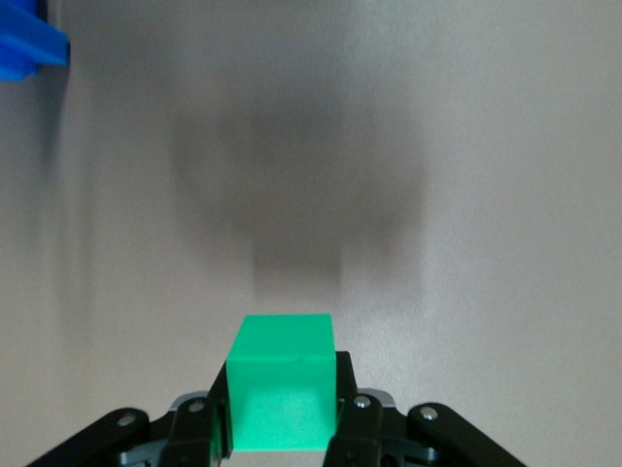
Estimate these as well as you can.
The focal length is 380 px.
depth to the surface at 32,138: 22 centimeters
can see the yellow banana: No
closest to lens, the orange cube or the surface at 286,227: No orange cube in this image
